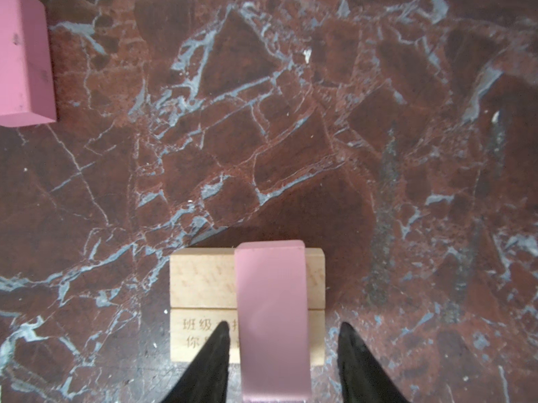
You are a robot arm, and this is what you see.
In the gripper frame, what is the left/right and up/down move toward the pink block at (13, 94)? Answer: 13.0 centimetres left, 8.1 centimetres up.
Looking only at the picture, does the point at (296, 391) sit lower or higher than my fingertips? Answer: Lower.
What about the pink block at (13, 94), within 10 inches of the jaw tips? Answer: Yes.
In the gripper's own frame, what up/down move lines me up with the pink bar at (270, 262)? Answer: 2.4 centimetres up.
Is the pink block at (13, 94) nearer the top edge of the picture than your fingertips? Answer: Yes.
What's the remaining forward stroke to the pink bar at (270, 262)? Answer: 1.3 centimetres.
